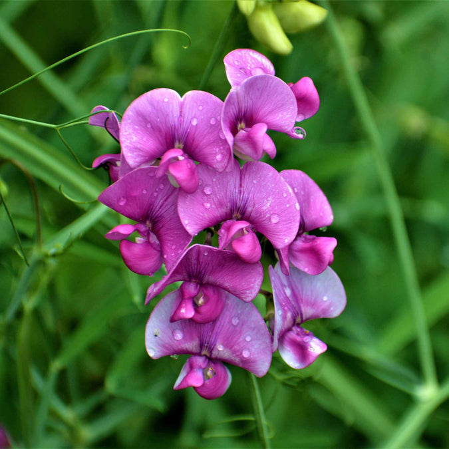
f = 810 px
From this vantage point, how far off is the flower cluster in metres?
approx. 0.155 m
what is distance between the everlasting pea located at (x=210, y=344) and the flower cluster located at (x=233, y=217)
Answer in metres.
approx. 0.025 m
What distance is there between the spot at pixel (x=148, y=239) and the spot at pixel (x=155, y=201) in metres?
approx. 0.008 m
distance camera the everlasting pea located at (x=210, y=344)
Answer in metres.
approx. 0.159 m
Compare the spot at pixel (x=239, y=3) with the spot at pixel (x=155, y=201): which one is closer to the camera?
the spot at pixel (x=155, y=201)
